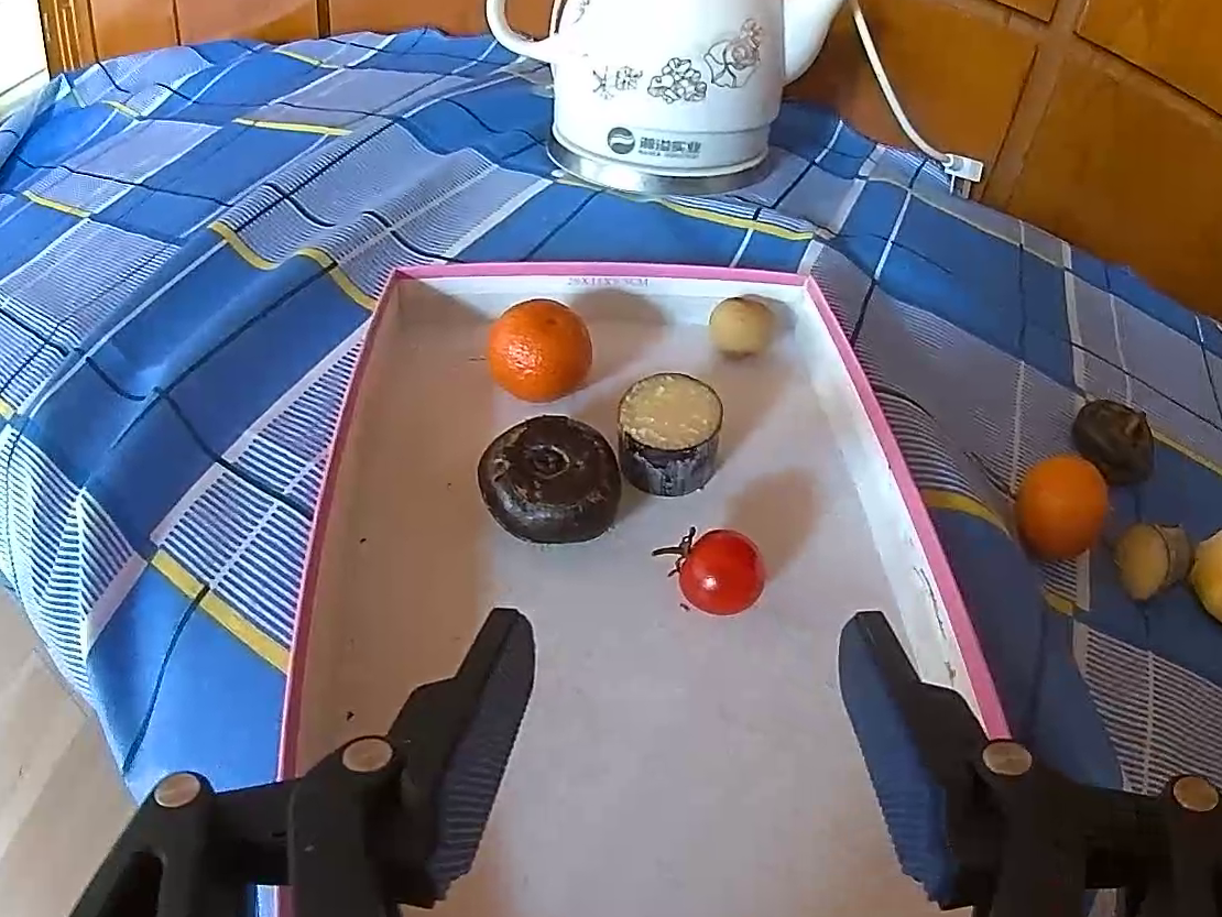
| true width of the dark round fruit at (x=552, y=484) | 4.5 cm |
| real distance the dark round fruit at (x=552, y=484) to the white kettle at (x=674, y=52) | 26.9 cm |
